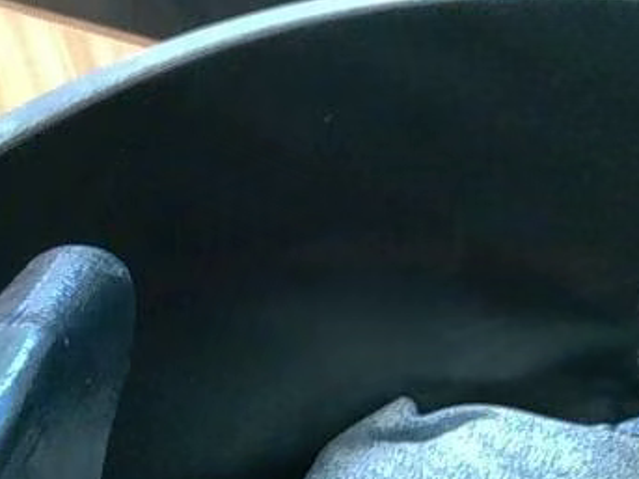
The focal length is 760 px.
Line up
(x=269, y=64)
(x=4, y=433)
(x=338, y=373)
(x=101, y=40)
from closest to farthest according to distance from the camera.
(x=4, y=433) < (x=269, y=64) < (x=338, y=373) < (x=101, y=40)

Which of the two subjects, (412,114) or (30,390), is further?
(412,114)

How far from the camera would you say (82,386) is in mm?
80

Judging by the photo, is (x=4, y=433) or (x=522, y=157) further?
(x=522, y=157)

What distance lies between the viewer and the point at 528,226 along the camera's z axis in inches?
9.31

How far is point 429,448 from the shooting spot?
10.34 inches

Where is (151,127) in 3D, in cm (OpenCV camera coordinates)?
(-3.9, -2.6, 17.8)

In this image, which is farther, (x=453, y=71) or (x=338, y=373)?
(x=338, y=373)

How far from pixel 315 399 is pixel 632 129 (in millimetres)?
143

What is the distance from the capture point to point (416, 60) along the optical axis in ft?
0.64

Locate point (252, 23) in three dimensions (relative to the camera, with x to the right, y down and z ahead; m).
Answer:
(-0.016, -0.052, 0.182)

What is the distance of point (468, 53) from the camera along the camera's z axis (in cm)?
19.7

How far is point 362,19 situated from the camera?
0.19 meters

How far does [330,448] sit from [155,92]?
0.16 m

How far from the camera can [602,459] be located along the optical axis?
25.0 cm

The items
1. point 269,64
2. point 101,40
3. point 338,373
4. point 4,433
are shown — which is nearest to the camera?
point 4,433

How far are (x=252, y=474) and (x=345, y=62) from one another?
16.0cm

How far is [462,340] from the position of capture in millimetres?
276

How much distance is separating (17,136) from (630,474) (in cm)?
20.7

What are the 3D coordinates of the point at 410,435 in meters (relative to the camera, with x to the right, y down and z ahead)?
(0.034, 0.072, 0.280)

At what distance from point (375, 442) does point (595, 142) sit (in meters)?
0.13

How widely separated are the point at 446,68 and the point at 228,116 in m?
0.06

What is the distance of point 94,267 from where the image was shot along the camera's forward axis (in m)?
0.09
